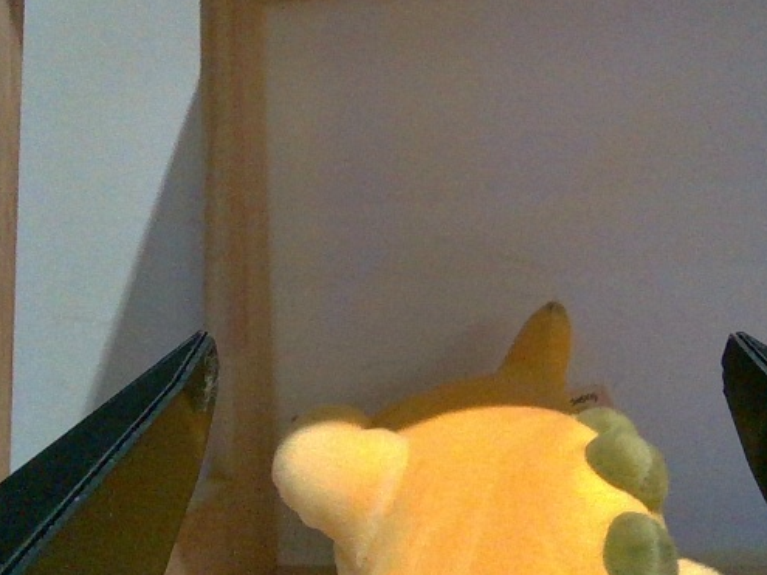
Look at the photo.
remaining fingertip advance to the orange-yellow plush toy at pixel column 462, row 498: 5 cm
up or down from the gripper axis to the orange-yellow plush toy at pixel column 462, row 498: down
